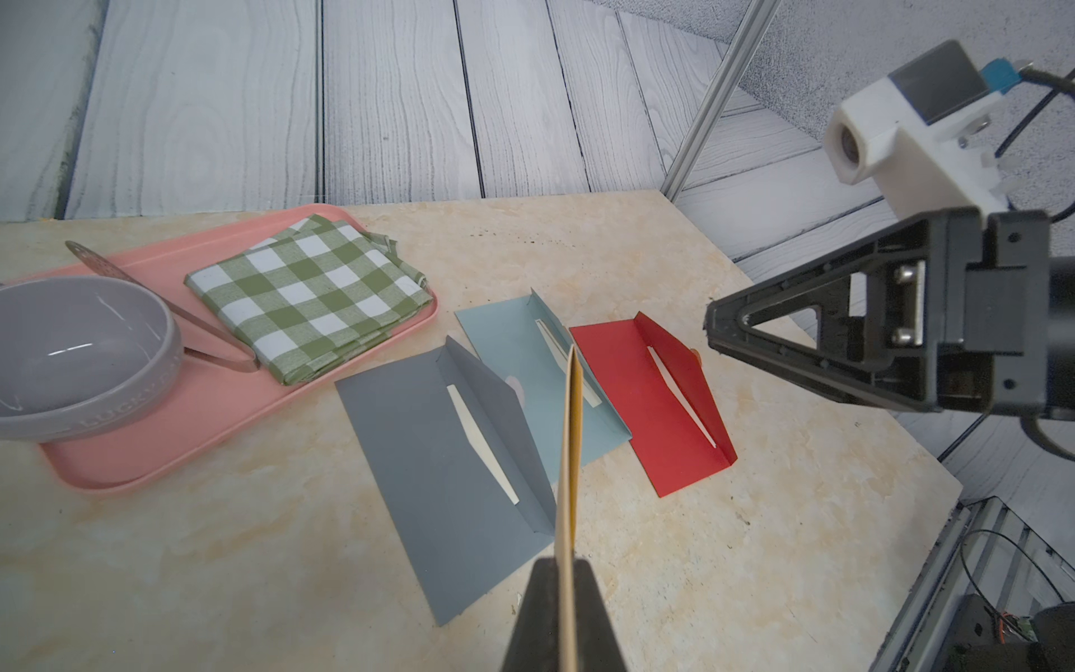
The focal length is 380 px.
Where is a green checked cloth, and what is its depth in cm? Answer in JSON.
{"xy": [311, 297], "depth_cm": 37.2}
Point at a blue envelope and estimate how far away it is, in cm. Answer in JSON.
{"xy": [520, 339], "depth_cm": 44.4}
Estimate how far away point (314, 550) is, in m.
0.268
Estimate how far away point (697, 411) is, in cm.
45.2
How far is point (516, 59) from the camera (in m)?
0.520
